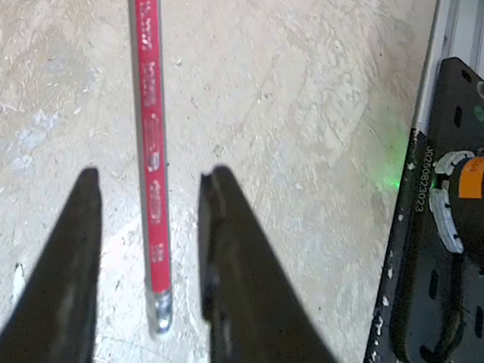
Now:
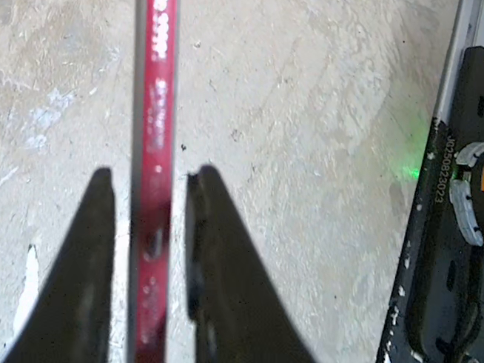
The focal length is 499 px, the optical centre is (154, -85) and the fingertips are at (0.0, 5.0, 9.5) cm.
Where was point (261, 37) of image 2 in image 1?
[241, 54]
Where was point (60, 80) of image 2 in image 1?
[45, 101]
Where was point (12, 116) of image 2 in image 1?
out of view
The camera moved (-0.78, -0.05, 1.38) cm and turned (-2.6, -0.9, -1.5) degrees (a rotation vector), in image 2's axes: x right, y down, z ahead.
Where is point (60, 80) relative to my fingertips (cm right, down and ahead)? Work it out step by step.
Same point in image 1: (45, 101)
Lens distortion: small
Corrected for the turn = (45, 101) rotated by (2.6, 0.9, 1.5) degrees = (50, 72)
Shift in x = 50 - 60 = -10 px
Pixels from centre = 50 - 154 = -104 px
Depth = (focal length * move right - pixels from centre * move ahead) / shift = (499 * (-0.78) - (-104) * 1.38) / (-10) = (-389.22 - (-143.52)) / (-10) = -245.7 / (-10) = 24.6 cm
Right of the camera ~ -4.6 cm
Down from the camera ~ 7.6 cm
From the fingertips = (right, down, depth) - fingertips = (-4.6, 7.6, 24.6) - (0.0, 5.0, 9.5) = (-4.6, 2.6, 15.1) cm
Is that point where the fingertips would close? no
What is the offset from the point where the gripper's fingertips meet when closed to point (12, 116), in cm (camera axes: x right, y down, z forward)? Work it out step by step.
Same point in image 1: out of view, so can't triangulate
Estimated depth ~ 23.6 cm
Right of the camera ~ -6.7 cm
Down from the camera ~ 8.9 cm
From the fingertips = (right, down, depth) - fingertips = (-6.7, 8.9, 23.6) - (0.0, 5.0, 9.5) = (-6.7, 3.9, 14.1) cm
Is that point where the fingertips would close? no
